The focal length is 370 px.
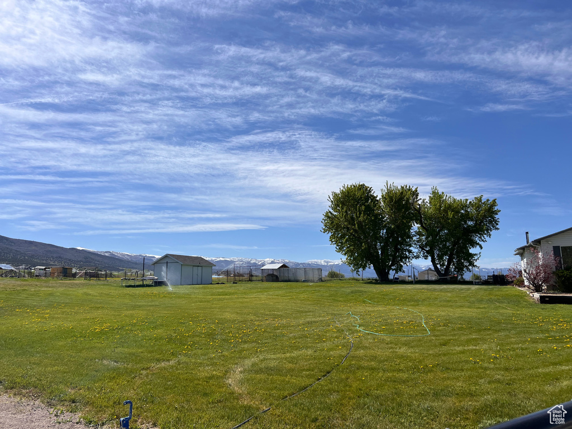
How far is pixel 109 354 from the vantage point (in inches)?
386

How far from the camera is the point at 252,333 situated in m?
12.6

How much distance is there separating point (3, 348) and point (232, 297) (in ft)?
63.5

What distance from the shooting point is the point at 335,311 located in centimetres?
1925

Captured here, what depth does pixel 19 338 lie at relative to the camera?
38.1 feet

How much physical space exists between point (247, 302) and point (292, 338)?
13184mm

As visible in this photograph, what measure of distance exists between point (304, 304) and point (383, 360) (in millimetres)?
13902

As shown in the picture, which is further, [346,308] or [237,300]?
[237,300]

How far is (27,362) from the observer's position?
895 centimetres

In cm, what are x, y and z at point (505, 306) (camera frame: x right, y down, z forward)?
(1219, 511, 2084)

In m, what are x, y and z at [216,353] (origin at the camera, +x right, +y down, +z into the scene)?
(-1.87, 3.74, 10.05)

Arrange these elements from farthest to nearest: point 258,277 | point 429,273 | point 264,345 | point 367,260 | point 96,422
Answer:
1. point 258,277
2. point 429,273
3. point 367,260
4. point 264,345
5. point 96,422

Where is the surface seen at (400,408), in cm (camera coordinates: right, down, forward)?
(192, 326, 630)

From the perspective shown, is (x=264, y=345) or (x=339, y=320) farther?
(x=339, y=320)

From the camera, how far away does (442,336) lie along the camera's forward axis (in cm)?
1177

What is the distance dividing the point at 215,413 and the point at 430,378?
14.3 feet

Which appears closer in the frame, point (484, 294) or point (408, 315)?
point (408, 315)

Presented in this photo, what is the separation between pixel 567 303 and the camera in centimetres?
2053

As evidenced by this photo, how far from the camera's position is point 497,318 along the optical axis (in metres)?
15.4

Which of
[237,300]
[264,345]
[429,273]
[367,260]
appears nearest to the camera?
[264,345]

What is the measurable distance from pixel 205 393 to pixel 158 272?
5204cm

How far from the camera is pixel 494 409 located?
611 centimetres

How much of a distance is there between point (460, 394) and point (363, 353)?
323cm
